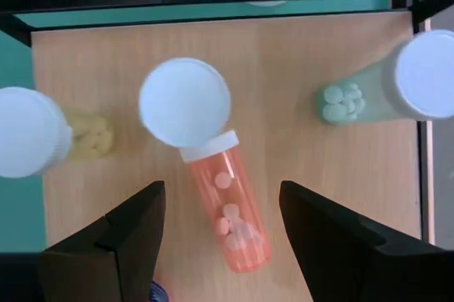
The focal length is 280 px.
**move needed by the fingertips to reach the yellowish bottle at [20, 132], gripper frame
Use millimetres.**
62 left, 33 up, 22 back

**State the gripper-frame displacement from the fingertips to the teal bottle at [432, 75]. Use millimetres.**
57 right, 48 up, 13 back

